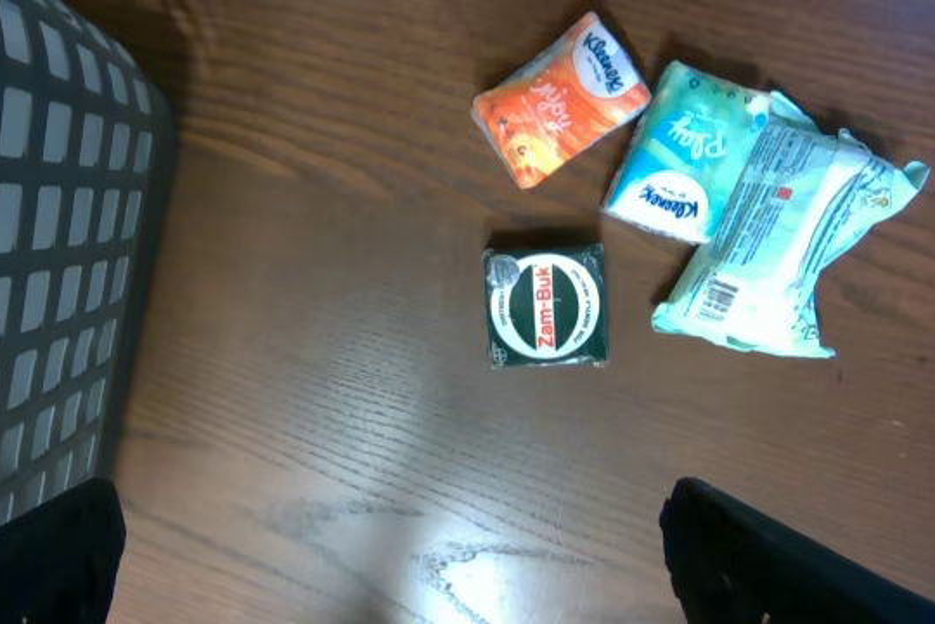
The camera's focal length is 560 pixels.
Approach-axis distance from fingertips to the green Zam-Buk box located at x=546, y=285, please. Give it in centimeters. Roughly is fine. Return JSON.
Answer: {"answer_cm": 20}
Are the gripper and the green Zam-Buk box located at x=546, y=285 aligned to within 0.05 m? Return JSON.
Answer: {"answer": false}
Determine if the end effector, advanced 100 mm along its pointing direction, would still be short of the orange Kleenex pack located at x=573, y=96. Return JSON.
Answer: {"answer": true}
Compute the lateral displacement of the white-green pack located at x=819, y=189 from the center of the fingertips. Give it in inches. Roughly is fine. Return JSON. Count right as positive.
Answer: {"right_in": 8}
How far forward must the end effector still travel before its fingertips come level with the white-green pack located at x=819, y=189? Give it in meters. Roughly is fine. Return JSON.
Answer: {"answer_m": 0.18}
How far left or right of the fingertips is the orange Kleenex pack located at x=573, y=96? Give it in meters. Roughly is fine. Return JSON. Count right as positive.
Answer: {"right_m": 0.09}
